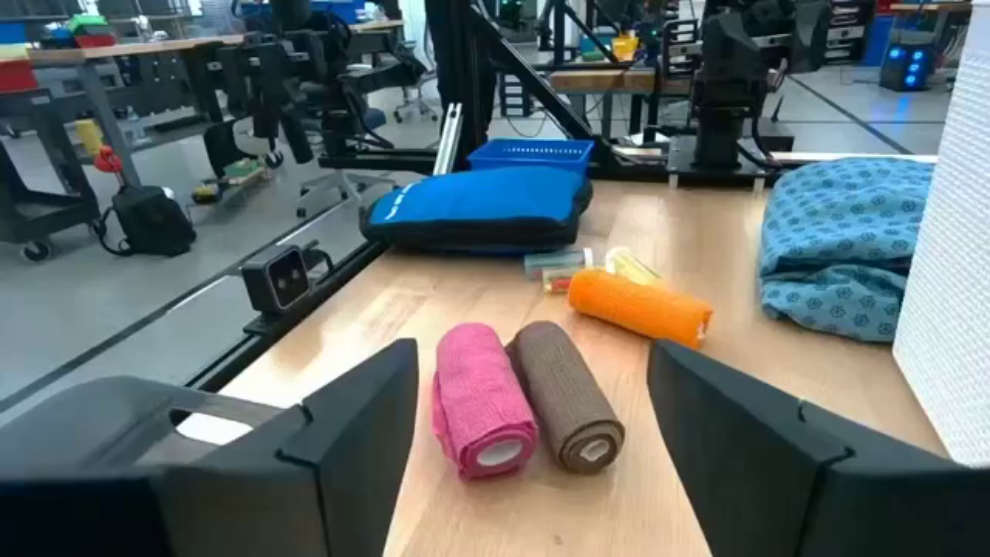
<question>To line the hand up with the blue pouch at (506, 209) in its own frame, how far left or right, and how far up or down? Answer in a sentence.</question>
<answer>In the gripper frame, pointing the fingers straight at the blue pouch at (506, 209) calls for a shift of 0.2 cm to the right and 5.7 cm down.</answer>
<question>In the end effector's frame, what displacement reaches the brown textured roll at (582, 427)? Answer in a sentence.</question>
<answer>In the tool frame, the brown textured roll at (582, 427) is offset from the fingertips by 3.6 cm to the right, 11.1 cm down and 12.2 cm forward.</answer>
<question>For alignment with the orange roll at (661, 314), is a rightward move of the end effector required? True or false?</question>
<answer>true</answer>
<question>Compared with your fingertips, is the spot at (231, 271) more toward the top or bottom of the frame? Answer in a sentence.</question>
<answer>The spot at (231, 271) is nearer the top of the frame than the fingertips.</answer>
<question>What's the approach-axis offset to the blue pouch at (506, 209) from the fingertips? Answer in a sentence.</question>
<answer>Measured along the approach axis, the fingertips are short of the blue pouch at (506, 209) by 39.0 cm.</answer>
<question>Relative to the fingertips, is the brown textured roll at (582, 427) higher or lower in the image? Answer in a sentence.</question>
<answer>In the image, the brown textured roll at (582, 427) appears lower than the fingertips.</answer>
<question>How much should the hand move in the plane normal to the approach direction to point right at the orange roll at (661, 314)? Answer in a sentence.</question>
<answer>To center the orange roll at (661, 314) on the tool axis, the gripper moves 11.0 cm to the right and 9.8 cm down.</answer>
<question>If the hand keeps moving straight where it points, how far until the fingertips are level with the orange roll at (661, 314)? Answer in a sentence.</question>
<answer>The forward offset of the orange roll at (661, 314) from the gripper's fingertips along the approach axis is 23.4 cm.</answer>
